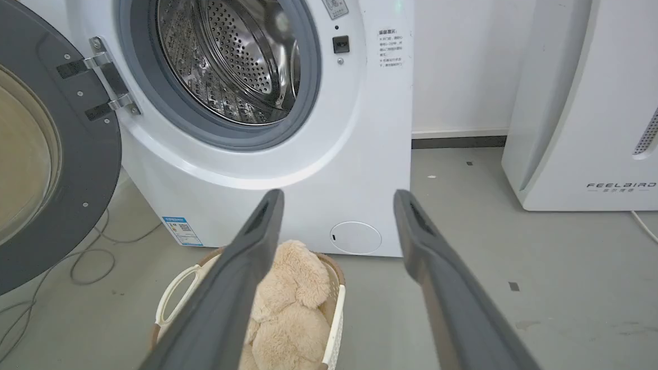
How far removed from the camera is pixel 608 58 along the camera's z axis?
1.412ft

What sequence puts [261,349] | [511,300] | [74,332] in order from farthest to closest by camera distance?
[74,332] > [511,300] > [261,349]

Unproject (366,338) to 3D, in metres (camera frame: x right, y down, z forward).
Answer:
(0.072, 0.297, 0.529)

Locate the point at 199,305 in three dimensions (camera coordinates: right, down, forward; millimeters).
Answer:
(-30, 28, 64)

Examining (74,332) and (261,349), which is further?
(74,332)

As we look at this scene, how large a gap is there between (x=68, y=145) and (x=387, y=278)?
0.646m

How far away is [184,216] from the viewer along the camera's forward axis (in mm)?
676

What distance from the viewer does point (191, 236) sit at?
0.725 meters

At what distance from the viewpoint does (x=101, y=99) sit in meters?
0.465

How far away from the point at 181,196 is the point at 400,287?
531 mm

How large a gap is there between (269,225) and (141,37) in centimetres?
54.1

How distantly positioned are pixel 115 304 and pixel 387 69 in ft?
2.729

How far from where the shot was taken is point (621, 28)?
0.399 meters

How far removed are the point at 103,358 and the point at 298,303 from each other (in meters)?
0.474

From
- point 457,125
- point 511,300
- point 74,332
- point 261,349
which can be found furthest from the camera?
point 457,125

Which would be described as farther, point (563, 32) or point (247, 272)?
point (563, 32)

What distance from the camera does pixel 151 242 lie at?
0.843 metres

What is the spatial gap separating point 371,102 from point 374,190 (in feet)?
0.561

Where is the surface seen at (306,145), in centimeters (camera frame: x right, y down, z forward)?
(-4.1, -7.3, 49.8)

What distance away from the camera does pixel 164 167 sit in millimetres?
577

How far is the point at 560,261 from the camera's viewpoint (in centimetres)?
58.2

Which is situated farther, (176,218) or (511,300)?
(176,218)

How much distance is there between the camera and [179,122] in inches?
20.57
